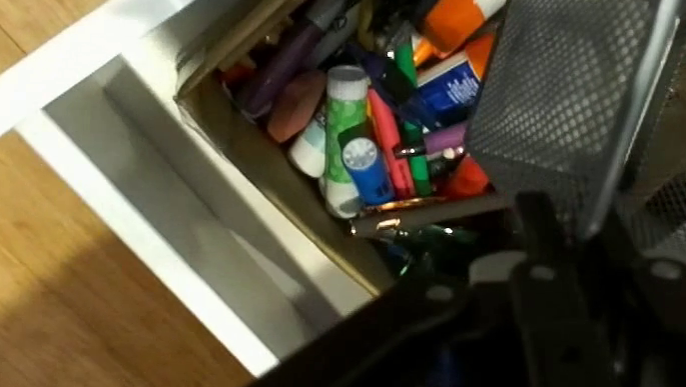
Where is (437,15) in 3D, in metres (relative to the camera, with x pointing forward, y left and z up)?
(0.351, -0.046, 0.087)

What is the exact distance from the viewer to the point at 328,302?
467 millimetres

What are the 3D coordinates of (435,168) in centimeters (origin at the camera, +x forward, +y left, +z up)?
(38.6, -5.0, 1.3)

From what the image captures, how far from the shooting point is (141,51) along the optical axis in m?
0.395

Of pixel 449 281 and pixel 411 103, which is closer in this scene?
pixel 449 281

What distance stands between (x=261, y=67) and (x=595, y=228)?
0.232m

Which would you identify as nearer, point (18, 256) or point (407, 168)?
point (407, 168)

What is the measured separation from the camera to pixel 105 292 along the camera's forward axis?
0.802 metres

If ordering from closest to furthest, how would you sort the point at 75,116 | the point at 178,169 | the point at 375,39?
the point at 75,116 < the point at 375,39 < the point at 178,169

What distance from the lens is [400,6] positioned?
0.336 meters

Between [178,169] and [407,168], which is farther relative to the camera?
[178,169]

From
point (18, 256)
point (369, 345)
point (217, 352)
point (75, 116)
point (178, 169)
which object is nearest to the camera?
point (369, 345)

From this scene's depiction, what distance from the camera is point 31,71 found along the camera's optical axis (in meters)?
0.264

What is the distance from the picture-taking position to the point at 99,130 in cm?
33.8

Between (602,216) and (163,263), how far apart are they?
21.1 centimetres

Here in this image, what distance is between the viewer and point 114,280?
79.9cm

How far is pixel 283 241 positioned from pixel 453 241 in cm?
11.0

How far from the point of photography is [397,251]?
1.268 ft

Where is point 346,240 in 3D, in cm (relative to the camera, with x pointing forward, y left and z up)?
(37.0, -0.3, -2.3)

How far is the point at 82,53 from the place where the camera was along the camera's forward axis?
266 mm

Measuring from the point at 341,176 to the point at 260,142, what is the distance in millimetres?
44

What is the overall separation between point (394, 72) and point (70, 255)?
53.4 cm

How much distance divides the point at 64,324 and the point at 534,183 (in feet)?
2.340
